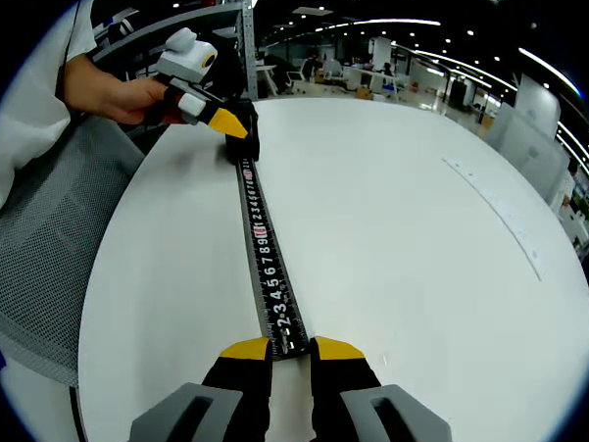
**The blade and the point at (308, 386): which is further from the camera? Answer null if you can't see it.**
blade

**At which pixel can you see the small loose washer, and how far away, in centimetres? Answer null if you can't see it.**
null

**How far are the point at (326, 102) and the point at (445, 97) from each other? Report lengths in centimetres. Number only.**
550.7

